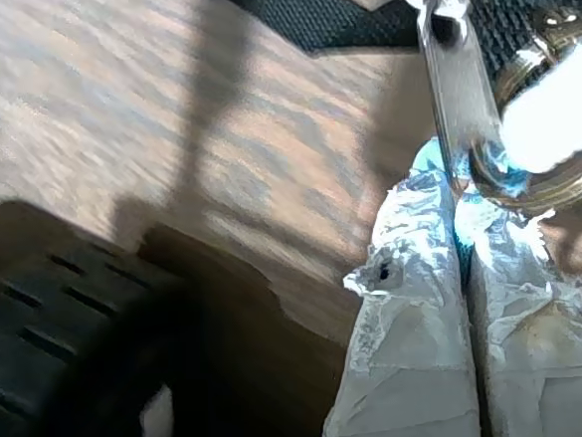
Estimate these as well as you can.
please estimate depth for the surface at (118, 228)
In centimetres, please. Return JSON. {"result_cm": 37.6}
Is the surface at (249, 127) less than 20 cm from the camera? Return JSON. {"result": false}
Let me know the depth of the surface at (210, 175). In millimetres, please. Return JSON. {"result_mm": 320}
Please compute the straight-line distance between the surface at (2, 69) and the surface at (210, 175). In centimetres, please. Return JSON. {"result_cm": 12.6}
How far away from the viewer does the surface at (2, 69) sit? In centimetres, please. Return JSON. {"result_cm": 35.5}
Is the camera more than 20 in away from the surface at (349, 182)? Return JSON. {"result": false}
